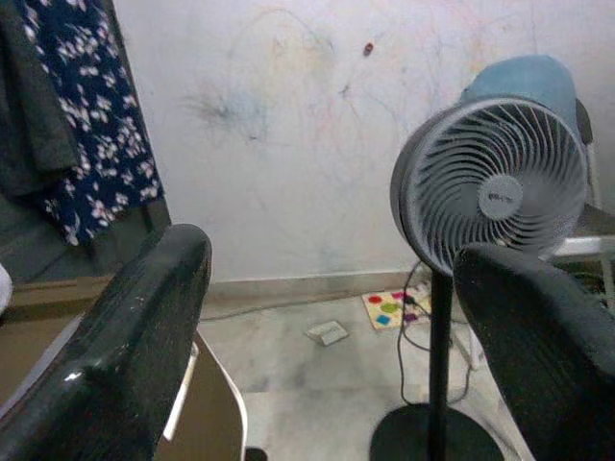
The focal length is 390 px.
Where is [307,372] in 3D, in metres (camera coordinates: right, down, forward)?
(-0.005, 0.414, 1.136)

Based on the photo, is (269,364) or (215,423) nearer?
(215,423)

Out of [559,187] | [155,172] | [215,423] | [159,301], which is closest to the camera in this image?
[159,301]

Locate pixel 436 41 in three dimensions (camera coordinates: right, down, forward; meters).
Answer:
(0.384, -0.563, 1.173)

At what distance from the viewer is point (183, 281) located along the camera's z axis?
7.7cm

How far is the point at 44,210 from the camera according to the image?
2.664 ft

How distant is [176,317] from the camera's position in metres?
0.075

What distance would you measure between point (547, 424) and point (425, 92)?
1.290 metres

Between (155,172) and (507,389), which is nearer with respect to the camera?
(507,389)

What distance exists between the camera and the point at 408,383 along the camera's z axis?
107.9cm

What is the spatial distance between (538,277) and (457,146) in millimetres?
487

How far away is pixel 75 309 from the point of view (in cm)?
33.4

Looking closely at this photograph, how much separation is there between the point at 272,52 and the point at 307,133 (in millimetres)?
264

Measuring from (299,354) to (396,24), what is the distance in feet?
3.391

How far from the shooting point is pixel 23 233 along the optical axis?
30.48 inches

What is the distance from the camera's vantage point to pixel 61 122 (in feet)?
2.363

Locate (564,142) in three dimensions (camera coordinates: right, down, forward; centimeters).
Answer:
(34.5, -11.7, 52.7)

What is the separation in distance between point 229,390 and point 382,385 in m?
0.758

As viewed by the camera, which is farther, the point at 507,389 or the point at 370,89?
the point at 370,89

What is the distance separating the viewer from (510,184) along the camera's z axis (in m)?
0.530

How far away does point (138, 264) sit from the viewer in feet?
0.241

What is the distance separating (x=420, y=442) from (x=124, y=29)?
1.387 m

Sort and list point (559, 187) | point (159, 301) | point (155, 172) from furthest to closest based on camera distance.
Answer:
point (155, 172)
point (559, 187)
point (159, 301)
